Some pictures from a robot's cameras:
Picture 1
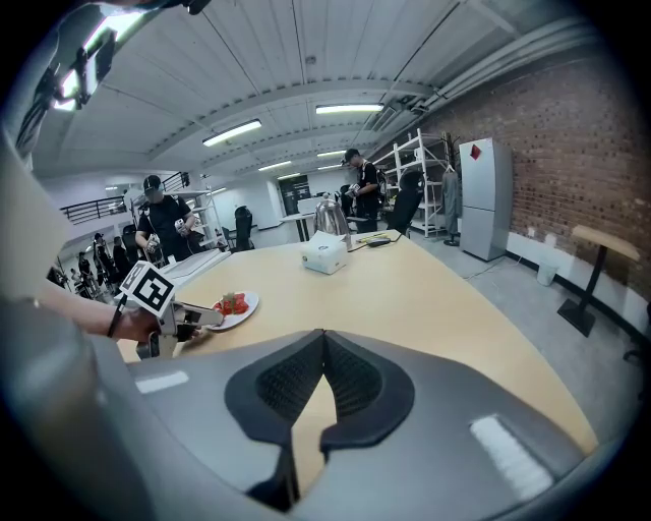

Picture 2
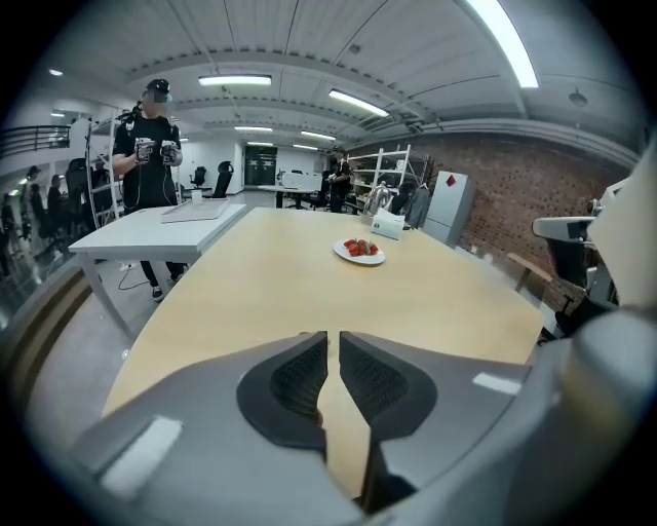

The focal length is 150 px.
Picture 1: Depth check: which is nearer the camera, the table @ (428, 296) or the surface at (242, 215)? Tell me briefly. The table @ (428, 296), by the look of it.
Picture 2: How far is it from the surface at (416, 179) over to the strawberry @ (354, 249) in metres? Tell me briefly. ~3.53 metres
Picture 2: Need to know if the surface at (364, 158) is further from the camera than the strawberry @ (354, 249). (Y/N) Y
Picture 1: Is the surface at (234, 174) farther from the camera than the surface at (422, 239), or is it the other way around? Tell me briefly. the surface at (234, 174)
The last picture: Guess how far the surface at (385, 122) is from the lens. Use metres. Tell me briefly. 2.82 metres.
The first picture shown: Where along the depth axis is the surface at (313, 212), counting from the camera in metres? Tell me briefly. About 2.54 metres from the camera.
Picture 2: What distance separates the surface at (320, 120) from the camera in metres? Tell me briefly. The depth is 3.65 metres.
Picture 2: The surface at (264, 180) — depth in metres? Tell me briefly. 5.21 metres, roughly.
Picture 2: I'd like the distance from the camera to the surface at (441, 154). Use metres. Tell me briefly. Around 2.43 metres.
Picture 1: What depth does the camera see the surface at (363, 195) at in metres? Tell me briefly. It's about 1.92 metres away.
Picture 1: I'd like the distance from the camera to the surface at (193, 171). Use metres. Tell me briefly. 3.14 metres.
